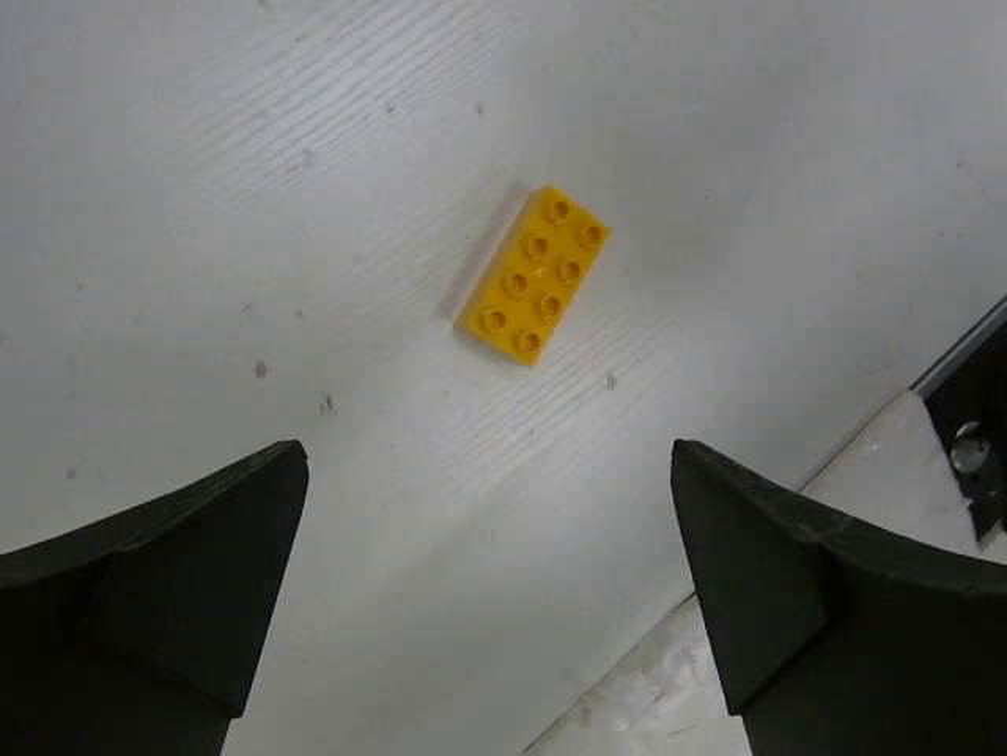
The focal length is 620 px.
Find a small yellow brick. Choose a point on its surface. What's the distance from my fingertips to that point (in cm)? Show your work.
Where the fingertips would meet: pixel (483, 454), depth ≈ 14.9 cm
Small yellow brick: pixel (520, 303), depth ≈ 23.1 cm
Forward = object depth − fingertip depth = 23.1 − 14.9 = 8.2 cm
Right of the fingertips ≈ 1.0 cm
Down from the fingertips ≈ -4.8 cm
Total distance = √(forward² + right² + down²) = √(8.2² + 1.0² + (-4.8)²) = 9.6 cm
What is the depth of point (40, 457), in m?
0.202
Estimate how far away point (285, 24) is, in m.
0.209
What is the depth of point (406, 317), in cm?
23.6
